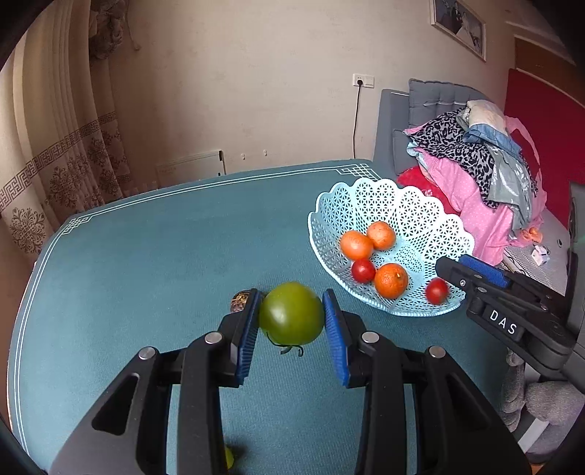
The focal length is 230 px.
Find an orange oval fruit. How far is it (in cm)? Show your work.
Pixel: (356, 246)
Edge pixels: (343, 234), (367, 258)
Size in the image = sqrt((367 - 343)^2 + (258 - 234)^2) = 34 px
Physical size: about 4.0 cm
Depth = focal length * physical size / size in the image = 230 * 4.0 / 34 = 27.1 cm
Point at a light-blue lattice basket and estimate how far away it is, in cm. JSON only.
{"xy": [427, 235], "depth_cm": 28.3}
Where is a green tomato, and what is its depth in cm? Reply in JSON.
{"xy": [291, 312], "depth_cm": 10.3}
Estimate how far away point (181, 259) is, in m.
0.276
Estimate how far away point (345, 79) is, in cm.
117.1
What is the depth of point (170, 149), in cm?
112.9
